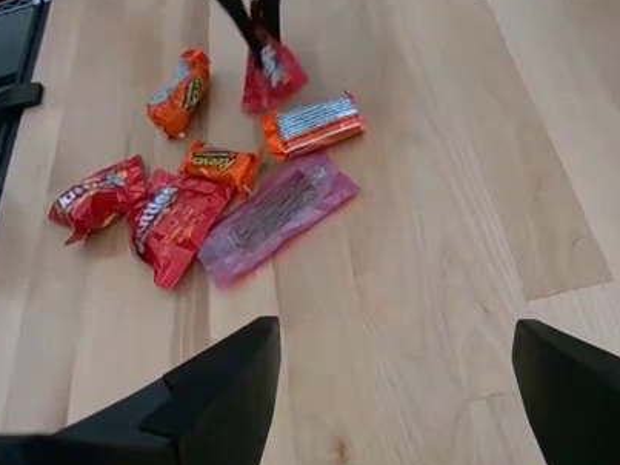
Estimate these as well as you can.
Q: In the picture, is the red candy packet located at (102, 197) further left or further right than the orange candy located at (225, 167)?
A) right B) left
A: B
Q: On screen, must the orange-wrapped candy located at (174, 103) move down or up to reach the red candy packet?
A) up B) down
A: B
